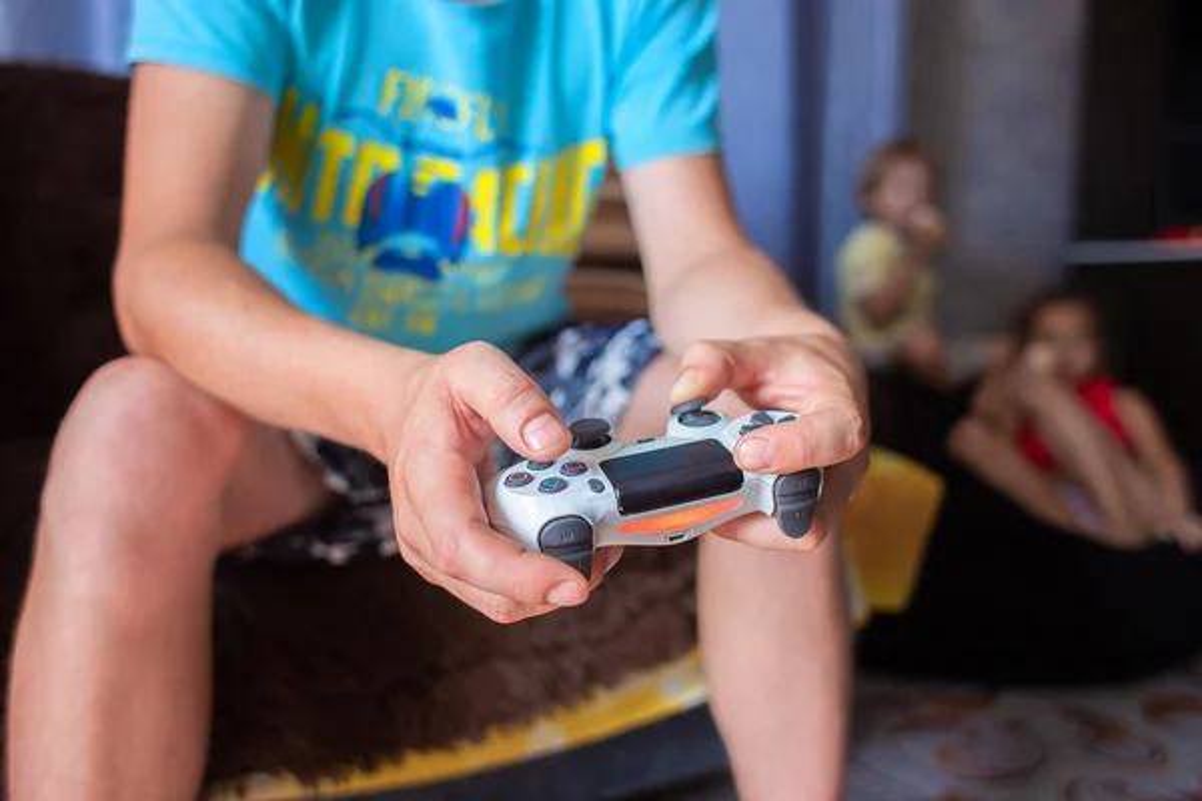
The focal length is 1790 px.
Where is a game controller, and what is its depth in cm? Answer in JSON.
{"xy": [646, 487], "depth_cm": 81.7}
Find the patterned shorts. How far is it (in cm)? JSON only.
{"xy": [365, 481], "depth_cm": 105.8}
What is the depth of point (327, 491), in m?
1.108
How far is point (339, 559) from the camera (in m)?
1.117
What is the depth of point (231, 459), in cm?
99.8
